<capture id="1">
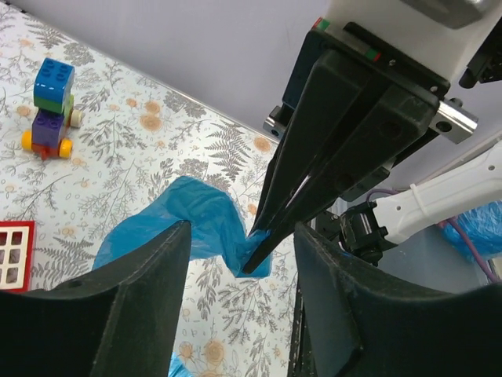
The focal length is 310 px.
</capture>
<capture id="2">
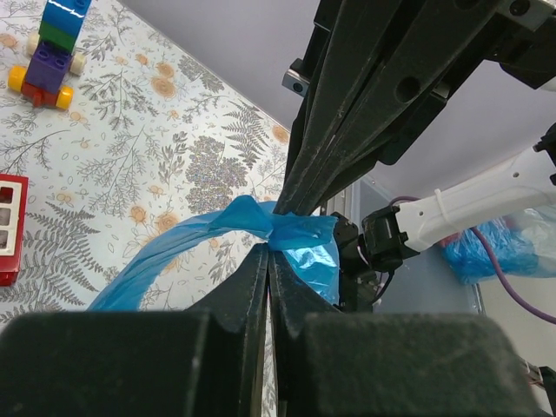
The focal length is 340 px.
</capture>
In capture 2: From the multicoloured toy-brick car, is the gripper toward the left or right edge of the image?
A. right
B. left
A. right
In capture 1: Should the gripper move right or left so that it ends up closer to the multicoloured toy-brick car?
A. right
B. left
B. left
